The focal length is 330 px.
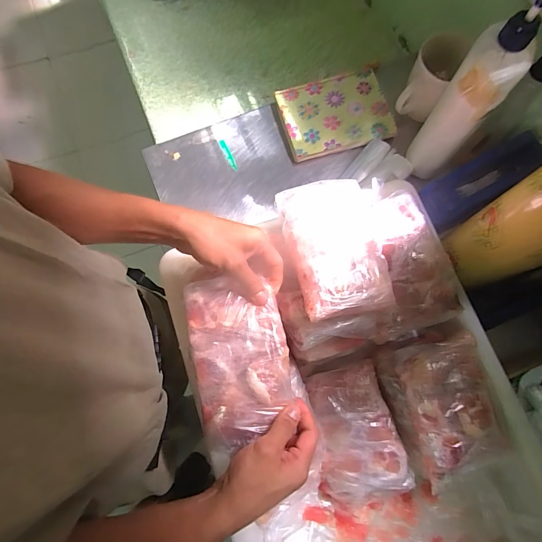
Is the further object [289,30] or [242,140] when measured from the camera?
[289,30]

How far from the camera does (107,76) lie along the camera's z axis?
1725mm

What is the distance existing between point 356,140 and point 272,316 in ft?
1.31

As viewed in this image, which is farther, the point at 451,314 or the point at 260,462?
the point at 451,314

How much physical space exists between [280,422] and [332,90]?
59.1 centimetres

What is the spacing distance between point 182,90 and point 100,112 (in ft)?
4.18

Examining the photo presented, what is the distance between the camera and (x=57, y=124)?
5.551 feet

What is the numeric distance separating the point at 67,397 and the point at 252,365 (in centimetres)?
18.7

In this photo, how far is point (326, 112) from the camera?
2.055ft

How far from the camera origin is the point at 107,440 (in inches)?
12.07

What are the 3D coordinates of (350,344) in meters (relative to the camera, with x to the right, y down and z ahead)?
(0.111, 0.102, 0.453)

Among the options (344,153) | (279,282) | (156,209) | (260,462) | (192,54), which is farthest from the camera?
(192,54)

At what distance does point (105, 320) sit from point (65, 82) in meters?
1.94

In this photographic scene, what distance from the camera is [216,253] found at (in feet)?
1.20

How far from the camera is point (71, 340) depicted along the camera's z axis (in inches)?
10.95

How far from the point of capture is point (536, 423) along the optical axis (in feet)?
1.54

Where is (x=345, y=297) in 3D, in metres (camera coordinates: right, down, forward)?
(0.088, 0.031, 0.382)

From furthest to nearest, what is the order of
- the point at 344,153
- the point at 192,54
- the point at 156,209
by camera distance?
the point at 192,54 → the point at 344,153 → the point at 156,209

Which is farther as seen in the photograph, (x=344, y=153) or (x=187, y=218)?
(x=344, y=153)

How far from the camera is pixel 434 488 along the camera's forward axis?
0.43m

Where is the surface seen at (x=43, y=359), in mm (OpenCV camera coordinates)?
(-170, 66, 247)

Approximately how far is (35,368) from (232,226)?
0.733 ft

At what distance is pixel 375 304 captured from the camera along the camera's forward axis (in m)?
0.39
